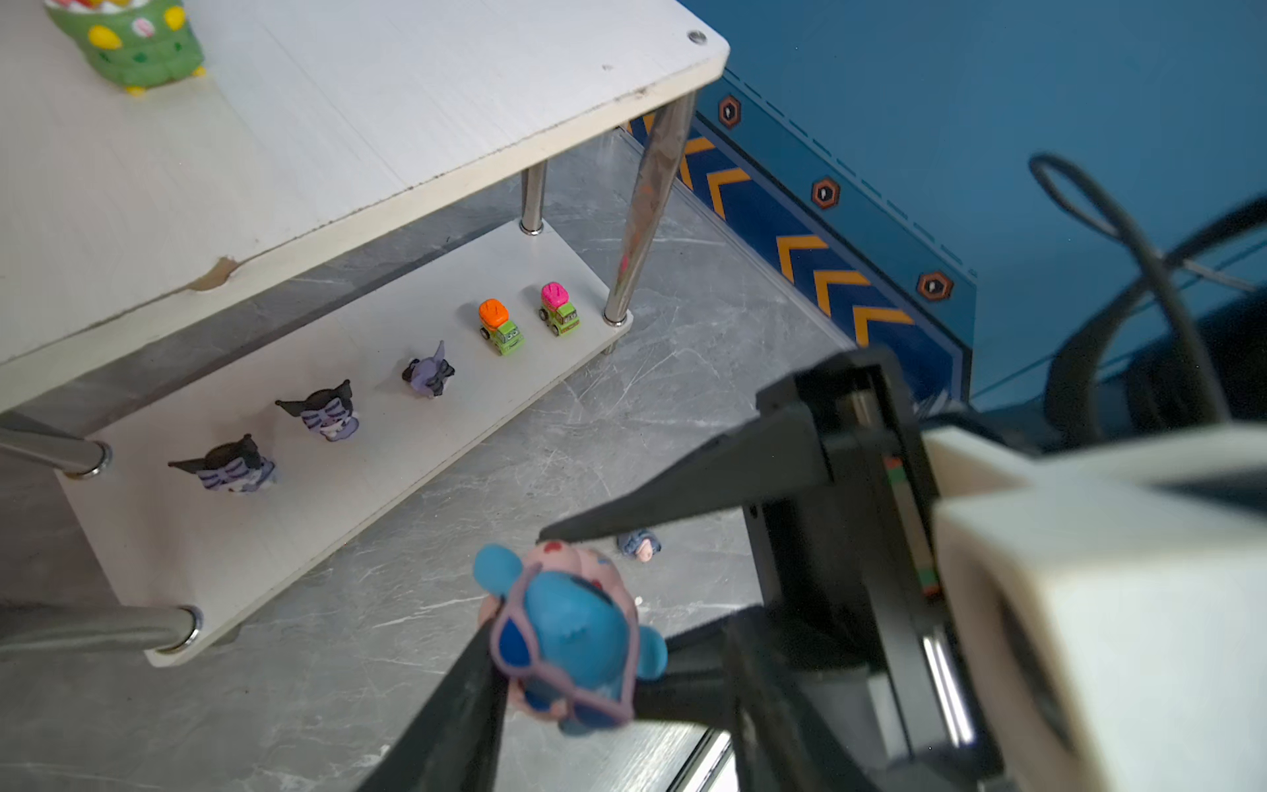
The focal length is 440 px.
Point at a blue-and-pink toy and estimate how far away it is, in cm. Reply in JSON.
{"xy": [569, 645], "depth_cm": 8.5}
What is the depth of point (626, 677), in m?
0.092
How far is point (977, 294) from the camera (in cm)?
59.1
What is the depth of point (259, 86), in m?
0.200
